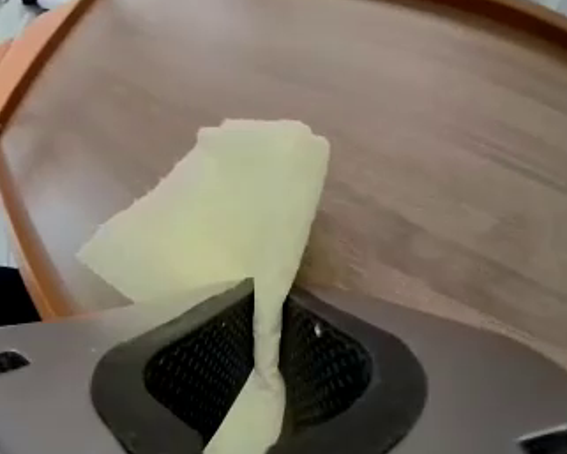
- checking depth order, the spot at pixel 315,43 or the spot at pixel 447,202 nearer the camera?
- The spot at pixel 447,202 is closer.
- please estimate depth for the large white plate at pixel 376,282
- I'd need a view that shows the large white plate, and this one doesn't.
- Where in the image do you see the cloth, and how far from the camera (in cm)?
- 218,200, 11.8 centimeters
